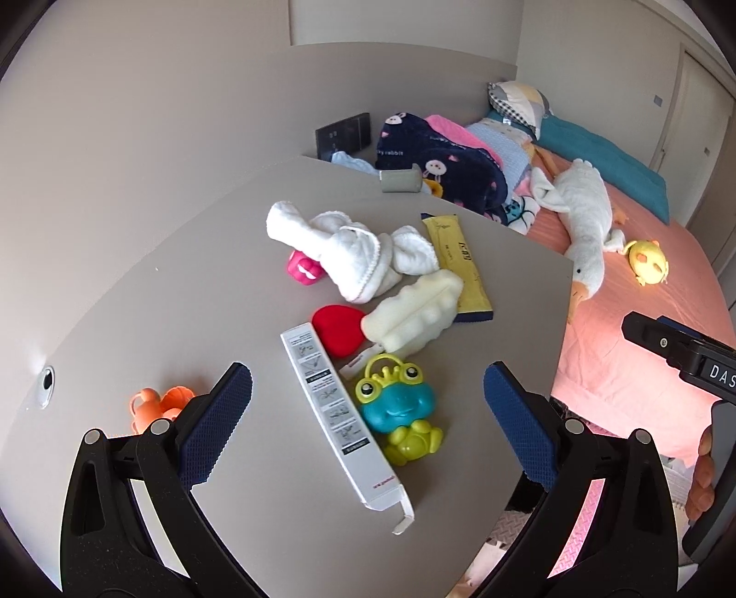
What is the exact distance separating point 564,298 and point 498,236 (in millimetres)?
118

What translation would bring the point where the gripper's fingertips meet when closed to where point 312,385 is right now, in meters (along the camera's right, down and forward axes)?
(-0.039, 0.030, 0.058)

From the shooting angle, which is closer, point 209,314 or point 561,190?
point 209,314

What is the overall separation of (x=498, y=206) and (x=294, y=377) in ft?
1.864

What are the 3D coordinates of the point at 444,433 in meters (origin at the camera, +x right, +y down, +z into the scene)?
(0.057, 0.107, 0.191)

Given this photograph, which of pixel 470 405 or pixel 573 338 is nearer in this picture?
pixel 470 405

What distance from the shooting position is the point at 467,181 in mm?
503

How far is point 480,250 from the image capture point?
31.9 cm

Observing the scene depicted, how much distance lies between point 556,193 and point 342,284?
96.1 cm

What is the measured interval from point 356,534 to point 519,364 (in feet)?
0.644

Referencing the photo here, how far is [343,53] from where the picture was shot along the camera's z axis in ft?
1.343

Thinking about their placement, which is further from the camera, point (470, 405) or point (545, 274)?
point (545, 274)

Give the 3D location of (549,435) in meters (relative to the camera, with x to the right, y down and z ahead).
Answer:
(0.050, 0.040, 0.060)

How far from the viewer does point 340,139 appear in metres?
0.543

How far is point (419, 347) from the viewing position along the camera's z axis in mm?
225

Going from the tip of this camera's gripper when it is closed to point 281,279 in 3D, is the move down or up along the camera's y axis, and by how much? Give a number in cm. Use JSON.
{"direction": "up", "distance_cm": 4.8}

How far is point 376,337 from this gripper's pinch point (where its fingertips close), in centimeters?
7.8

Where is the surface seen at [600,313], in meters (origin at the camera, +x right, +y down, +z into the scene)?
(0.660, 0.060, 0.612)

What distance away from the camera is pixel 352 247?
222 mm

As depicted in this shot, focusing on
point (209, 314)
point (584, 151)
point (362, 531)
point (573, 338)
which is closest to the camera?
point (362, 531)

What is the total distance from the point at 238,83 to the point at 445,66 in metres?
0.812

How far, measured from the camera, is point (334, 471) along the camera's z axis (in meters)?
0.173

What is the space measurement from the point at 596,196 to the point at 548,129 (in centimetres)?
89.4

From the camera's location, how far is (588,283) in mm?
575

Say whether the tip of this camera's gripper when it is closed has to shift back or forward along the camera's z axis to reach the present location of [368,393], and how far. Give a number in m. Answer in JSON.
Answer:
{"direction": "forward", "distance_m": 0.057}

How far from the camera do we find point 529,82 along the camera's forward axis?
1.763 meters

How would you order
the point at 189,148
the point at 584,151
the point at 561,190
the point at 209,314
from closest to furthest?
the point at 209,314 < the point at 189,148 < the point at 561,190 < the point at 584,151
